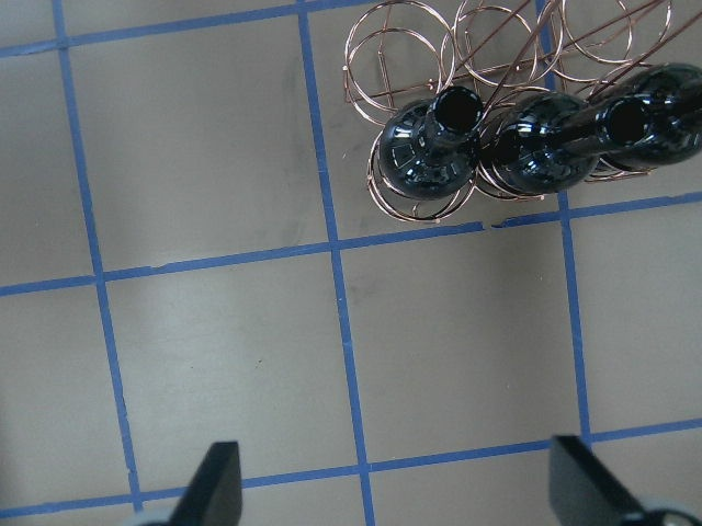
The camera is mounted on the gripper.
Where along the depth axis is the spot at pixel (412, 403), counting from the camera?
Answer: About 53.5 centimeters
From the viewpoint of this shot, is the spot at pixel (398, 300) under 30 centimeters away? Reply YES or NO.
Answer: NO
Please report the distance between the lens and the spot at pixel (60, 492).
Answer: About 54.2 centimeters
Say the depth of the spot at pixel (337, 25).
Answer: About 50.4 centimeters
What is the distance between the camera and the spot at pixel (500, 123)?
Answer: About 39.0 centimeters
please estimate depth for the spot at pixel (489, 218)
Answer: About 51.9 centimeters
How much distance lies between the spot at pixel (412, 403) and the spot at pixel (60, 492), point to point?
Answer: About 39.1 centimeters
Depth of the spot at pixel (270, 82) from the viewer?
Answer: About 50.7 centimeters
